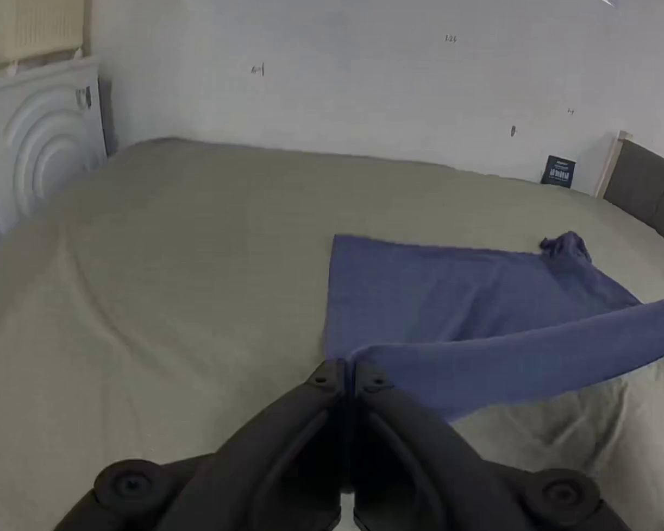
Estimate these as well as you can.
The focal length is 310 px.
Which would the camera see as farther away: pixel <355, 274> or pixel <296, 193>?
pixel <296, 193>
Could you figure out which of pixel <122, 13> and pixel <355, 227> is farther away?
pixel <122, 13>
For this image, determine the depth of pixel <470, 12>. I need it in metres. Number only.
0.728
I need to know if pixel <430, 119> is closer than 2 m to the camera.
Yes.
